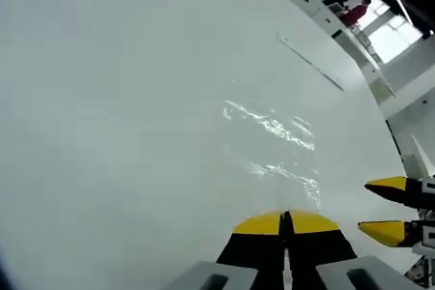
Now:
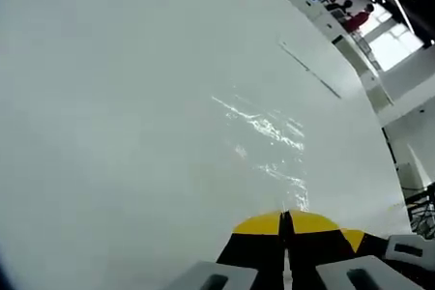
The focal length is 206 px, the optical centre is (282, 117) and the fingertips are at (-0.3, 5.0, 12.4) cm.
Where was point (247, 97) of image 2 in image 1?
[249, 96]
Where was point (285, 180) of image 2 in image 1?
[296, 179]
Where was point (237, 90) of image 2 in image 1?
[243, 90]
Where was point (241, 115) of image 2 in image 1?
[250, 115]
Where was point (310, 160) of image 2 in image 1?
[319, 158]
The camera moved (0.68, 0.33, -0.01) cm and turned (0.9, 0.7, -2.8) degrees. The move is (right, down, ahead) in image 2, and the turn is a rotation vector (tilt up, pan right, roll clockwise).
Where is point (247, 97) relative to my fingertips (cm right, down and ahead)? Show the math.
Same point in image 1: (249, 96)
Lens distortion: small
Corrected for the turn = (249, 96) rotated by (-0.9, -0.7, 2.8) degrees = (247, 98)
Disparity in y = 98 − 97 = 1 px, too small to triangulate
Depth ≈ 30.7 cm
Right of the camera = (x − centre x) × depth / focal length = (247 − 282) × 30.7 / 206 = -5.2 cm
Down from the camera = (y − centre y) × depth / focal length = (97 − 117) × 30.7 / 206 = -3.0 cm
From the fingertips = (right, down, depth) − fingertips = (-5.2, -3.0, 30.7) − (-0.3, 5.0, 12.4) = (-4.9, -8.0, 18.3) cm
Between the fingers? no
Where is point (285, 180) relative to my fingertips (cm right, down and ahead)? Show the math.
Same point in image 1: (296, 179)
Lens distortion: small
Corrected for the turn = (296, 179) rotated by (-0.9, -0.7, 2.8) degrees = (290, 183)
Disparity in x = 290 − 285 = 5 px, too small to triangulate
Depth ≈ 27.1 cm
Right of the camera ≈ 0.5 cm
Down from the camera ≈ 8.5 cm
From the fingertips = (right, down, depth) − fingertips = (0.5, 8.5, 27.1) − (-0.3, 5.0, 12.4) = (0.8, 3.5, 14.7) cm
Between the fingers? no
